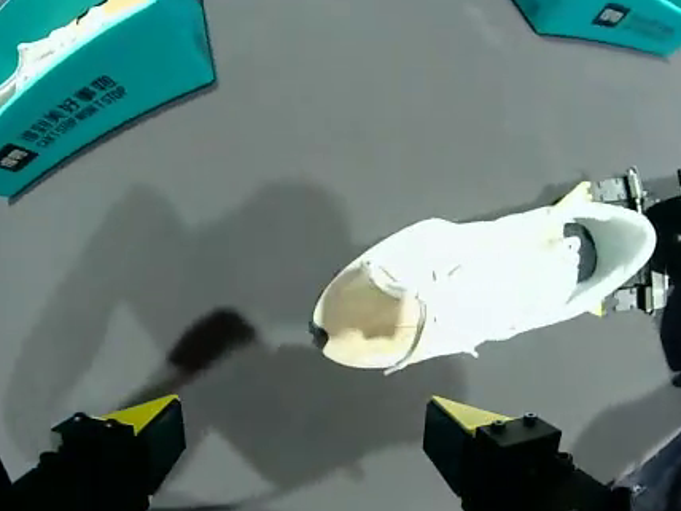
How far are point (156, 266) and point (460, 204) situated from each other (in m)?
0.302

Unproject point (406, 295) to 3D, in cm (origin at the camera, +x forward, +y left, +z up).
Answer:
(22.0, -4.4, -2.6)

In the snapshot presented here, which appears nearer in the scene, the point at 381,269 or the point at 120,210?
the point at 381,269

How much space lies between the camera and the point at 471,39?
1.013 feet

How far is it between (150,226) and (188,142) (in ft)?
0.313

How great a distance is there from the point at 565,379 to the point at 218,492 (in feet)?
1.308

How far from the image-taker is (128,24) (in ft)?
0.593

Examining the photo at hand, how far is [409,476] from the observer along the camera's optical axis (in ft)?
0.927

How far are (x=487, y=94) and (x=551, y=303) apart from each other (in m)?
0.229

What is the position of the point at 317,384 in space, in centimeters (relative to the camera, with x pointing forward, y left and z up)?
(29.2, 2.0, -11.8)

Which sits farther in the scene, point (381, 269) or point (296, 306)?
point (296, 306)

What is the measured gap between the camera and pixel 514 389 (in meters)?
0.286

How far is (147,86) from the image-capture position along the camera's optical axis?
0.890ft

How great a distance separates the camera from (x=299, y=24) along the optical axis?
1.031 feet

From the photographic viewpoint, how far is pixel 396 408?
289 millimetres

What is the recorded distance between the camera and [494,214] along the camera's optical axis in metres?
0.298

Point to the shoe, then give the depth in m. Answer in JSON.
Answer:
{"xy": [474, 285], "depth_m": 0.207}
